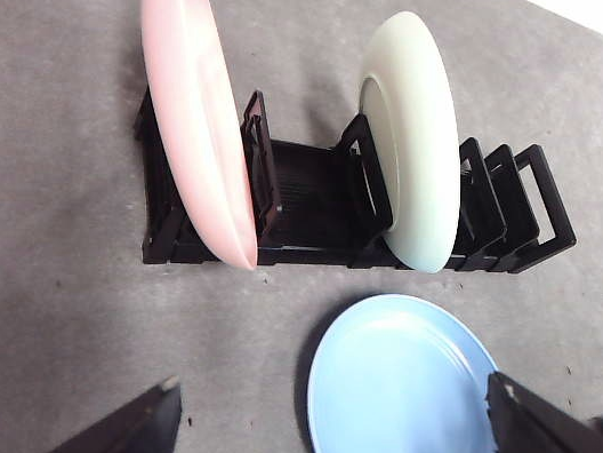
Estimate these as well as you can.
In the tool frame, the blue plate near x=401, y=430 is offset from the fingertips by 5.2 cm to the right, 20.0 cm down and 24.1 cm forward.
Along the gripper's pointing direction, the pink plate near x=191, y=88 lies ahead of the fingertips by 15.5 cm.
Relative to the jaws, the side-to-side position of the pink plate near x=191, y=88 is 6.9 cm to the left.
